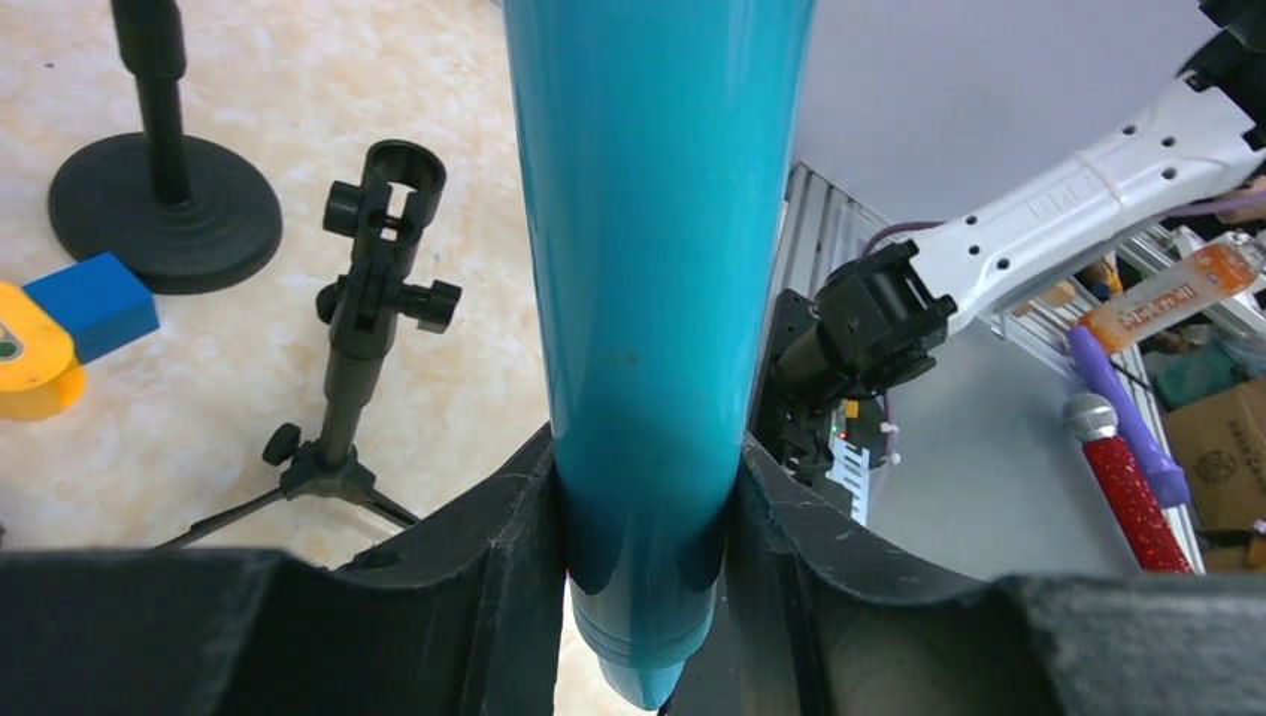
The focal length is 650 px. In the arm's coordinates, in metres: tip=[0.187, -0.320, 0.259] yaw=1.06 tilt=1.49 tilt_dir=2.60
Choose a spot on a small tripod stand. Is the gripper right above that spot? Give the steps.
Small tripod stand: at (362, 302)
Where the gripper would land: (441, 645)
Error right in the image ≈ -0.072 m
Error up in the image ≈ 0.061 m
Image right, in the arm's axes = (cos(yaw), sin(yaw)) = (cos(1.06), sin(1.06)) = (0.489, 0.872)
Image up, in the arm's axes = (-sin(yaw), cos(yaw)) = (-0.872, 0.489)
Move = error right × image right + error up × image up = -0.072 × (0.489, 0.872) + 0.061 × (-0.872, 0.489) = (-0.088, -0.033) m
Target = tip + move = (0.187, -0.320) + (-0.088, -0.033) = (0.099, -0.353) m
Distance to move = √((-0.088)² + (-0.033)²) = 0.094 m
Lined up (within 0.02 m)? 0.094 ≥ 0.02, so no
